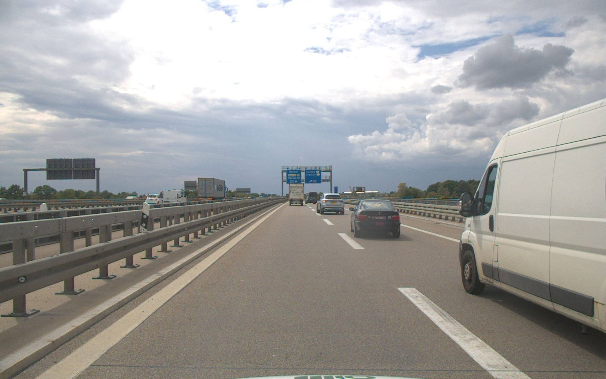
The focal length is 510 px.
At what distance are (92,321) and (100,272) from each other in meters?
2.90

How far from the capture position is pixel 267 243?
51.5ft

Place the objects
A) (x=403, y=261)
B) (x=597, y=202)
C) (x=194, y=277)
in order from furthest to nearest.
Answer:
(x=403, y=261)
(x=194, y=277)
(x=597, y=202)

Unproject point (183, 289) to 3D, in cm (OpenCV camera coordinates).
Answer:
(-197, 155, 808)

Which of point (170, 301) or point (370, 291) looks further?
point (370, 291)

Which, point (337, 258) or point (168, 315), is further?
point (337, 258)

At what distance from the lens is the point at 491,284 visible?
730cm

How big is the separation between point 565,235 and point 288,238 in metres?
12.7

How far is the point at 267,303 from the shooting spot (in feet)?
23.6

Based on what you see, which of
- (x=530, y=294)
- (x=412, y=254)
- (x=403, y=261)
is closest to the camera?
(x=530, y=294)

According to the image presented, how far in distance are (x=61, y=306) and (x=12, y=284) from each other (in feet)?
5.20

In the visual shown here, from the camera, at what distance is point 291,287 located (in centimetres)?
841

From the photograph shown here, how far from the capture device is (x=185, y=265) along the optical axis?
10780mm

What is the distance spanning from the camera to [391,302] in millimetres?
7279

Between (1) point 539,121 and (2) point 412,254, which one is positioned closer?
(1) point 539,121

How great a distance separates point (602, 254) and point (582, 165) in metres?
0.89

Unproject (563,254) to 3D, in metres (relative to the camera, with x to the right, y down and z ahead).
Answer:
(2.68, 0.67, 5.33)

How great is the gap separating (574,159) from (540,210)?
2.67 ft

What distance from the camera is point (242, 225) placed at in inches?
896

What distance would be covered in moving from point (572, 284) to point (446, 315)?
178cm

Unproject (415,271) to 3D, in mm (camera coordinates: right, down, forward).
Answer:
(2168, 1637, 10258)

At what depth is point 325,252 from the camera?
1361 centimetres

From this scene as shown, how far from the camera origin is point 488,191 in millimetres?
7265
